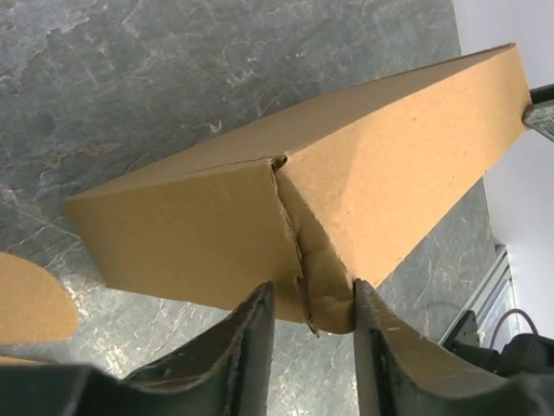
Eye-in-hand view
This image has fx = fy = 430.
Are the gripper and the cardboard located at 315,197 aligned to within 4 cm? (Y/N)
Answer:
Y
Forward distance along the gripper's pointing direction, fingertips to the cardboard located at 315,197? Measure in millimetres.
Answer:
18
